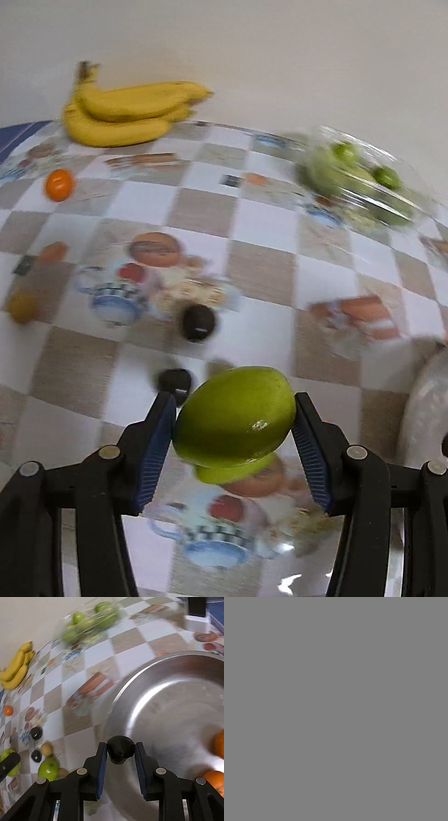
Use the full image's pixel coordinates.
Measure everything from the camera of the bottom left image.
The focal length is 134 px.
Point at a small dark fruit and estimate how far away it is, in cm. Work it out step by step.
Location: (120, 749)
Edge pixels: (117, 735), (125, 761)
Size in pixels = √((125 − 117)² + (761 − 735)²) = 27 px
Actual size ≈ 2.5 cm
Distance from the camera = focal length × actual size / size in pixels = 134 × 2.5 / 27 = 12.4 cm
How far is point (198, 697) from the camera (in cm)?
15.8
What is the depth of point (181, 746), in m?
0.150
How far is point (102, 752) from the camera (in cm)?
10.0
